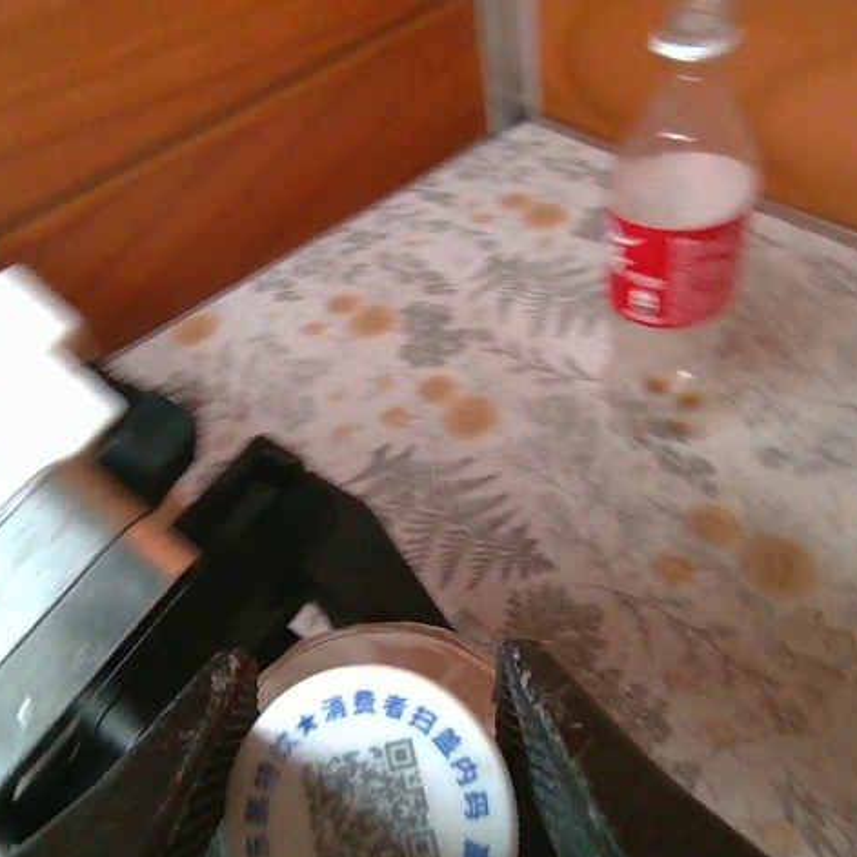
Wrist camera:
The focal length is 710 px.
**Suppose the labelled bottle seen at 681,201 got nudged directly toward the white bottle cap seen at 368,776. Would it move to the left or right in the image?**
left

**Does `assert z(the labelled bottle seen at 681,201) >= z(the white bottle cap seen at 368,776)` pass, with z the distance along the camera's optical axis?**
yes

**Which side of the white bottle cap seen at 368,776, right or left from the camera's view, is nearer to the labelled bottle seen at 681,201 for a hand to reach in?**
right

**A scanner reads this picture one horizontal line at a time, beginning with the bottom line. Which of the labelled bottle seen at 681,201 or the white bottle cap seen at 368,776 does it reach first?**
the white bottle cap

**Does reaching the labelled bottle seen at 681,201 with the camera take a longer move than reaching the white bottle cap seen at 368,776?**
yes

